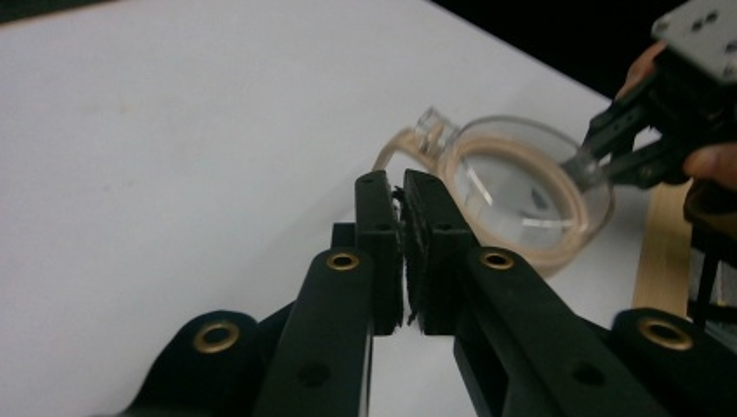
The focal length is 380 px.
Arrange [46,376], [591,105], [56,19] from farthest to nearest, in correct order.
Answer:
[591,105]
[56,19]
[46,376]

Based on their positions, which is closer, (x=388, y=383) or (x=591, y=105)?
(x=388, y=383)

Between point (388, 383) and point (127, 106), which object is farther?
point (127, 106)

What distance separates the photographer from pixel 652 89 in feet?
0.825

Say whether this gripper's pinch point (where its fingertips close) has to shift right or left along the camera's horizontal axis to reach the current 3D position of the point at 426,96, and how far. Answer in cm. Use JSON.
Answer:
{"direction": "right", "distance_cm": 5.3}

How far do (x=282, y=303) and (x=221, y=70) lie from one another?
235 mm

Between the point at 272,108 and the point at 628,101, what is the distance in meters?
0.274

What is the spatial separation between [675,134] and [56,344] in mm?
375

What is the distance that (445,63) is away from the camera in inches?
18.85

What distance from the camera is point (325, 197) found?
27.8cm

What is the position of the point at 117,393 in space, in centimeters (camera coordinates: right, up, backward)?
(-11.4, -8.4, -17.0)

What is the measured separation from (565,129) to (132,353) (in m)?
0.470

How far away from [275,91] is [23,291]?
0.765ft

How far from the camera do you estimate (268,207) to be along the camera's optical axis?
0.846 ft

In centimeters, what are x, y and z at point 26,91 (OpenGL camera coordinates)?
(-24.2, 8.3, -26.5)

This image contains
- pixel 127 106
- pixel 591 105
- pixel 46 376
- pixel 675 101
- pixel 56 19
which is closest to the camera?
pixel 46 376

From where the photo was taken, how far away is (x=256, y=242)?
239mm

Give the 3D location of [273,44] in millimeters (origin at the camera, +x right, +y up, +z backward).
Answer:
(-100, 173, -395)

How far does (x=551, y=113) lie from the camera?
1.536 ft

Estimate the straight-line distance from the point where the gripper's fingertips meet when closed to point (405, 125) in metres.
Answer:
0.266

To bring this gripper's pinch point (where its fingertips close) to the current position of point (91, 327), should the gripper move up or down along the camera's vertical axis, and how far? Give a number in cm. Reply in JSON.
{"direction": "down", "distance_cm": 5.6}

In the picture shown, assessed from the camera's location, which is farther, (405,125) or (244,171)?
(405,125)

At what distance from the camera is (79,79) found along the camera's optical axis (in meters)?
0.287

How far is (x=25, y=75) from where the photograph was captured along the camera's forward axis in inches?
10.79

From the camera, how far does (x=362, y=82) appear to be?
39.3 cm

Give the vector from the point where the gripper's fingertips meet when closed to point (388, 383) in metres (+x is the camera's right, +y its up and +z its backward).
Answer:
(0.001, -0.094, -0.095)

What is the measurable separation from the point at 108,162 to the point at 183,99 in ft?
0.274
